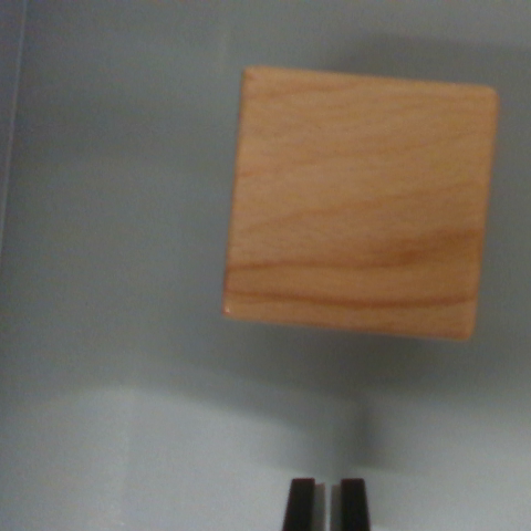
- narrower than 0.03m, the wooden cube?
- No
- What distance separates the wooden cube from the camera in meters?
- Looks like 0.115m.
